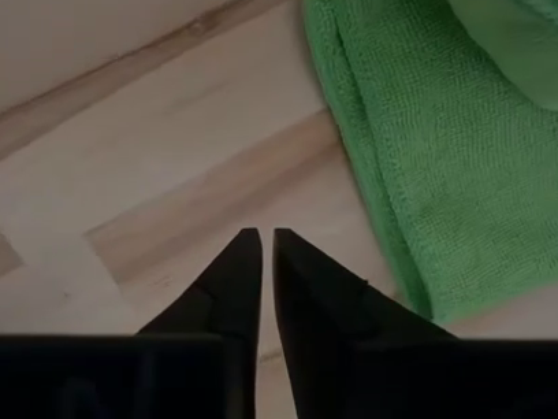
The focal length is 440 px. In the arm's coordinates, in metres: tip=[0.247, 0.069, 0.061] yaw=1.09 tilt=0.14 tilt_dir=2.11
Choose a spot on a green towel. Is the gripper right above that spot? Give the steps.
Green towel: pixel (462, 158)
Where the gripper would land: (242, 181)
Gap right in the picture ≈ 0.094 m
Gap up in the picture ≈ 0.008 m
Picture right, in the arm's axes = (cos(yaw), sin(yaw)) = (cos(1.09), sin(1.09)) = (0.462, 0.887)
Picture up, in the arm's axes = (-sin(yaw), cos(yaw)) = (-0.887, 0.462)
Move = gap right · picture right + gap up · picture up = 0.094 · (0.462, 0.887) + 0.008 · (-0.887, 0.462) = (0.036, 0.087) m
Goal = tip + move = (0.247, 0.069) + (0.036, 0.087) = (0.283, 0.156) m
Distance to move = √(0.036² + 0.087²) = 0.094 m
Lined up (within 0.02 m)? 0.094 ≥ 0.02, so no
